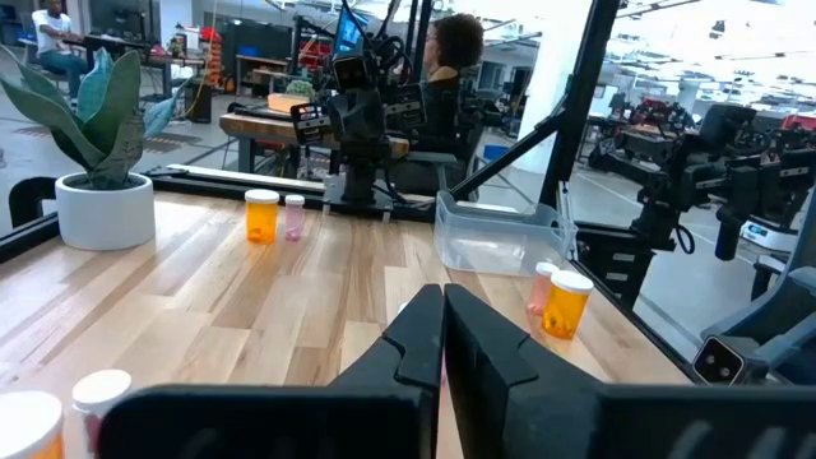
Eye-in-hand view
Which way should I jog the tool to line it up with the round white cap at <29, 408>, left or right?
left
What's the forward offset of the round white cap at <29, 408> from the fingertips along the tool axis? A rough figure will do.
3 inches
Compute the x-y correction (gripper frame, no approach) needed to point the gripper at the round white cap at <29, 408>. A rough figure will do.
8 inches left, then 4 inches down
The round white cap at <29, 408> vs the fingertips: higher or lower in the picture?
lower
